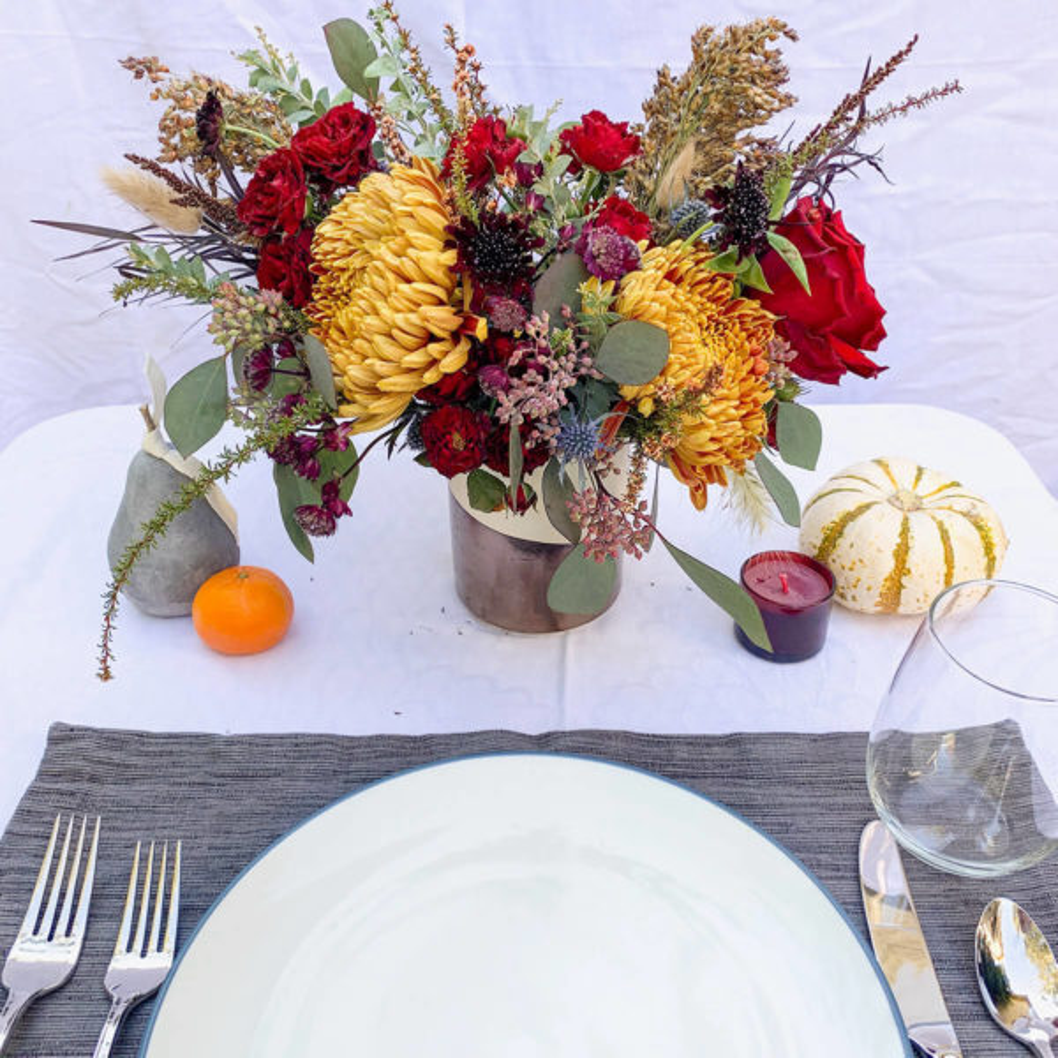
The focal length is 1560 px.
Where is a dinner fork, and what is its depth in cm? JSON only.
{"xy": [136, 956], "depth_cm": 64.5}
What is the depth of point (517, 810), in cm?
68.4
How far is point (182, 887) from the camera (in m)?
0.68
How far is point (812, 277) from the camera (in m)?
0.69
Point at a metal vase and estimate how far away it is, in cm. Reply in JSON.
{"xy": [510, 575], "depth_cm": 81.5}
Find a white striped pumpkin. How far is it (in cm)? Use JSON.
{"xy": [900, 535], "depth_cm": 81.9}
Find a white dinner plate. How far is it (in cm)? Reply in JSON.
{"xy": [522, 930], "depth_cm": 65.7}
